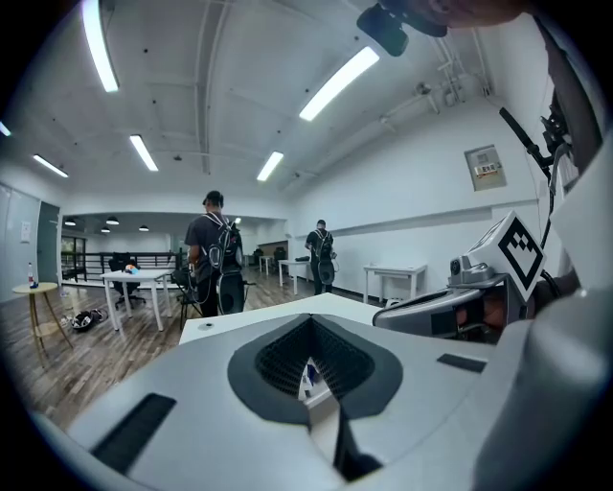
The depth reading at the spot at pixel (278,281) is 4.5 m.
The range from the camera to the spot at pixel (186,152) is 2.1 m.
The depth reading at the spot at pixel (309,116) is 1.6 m.
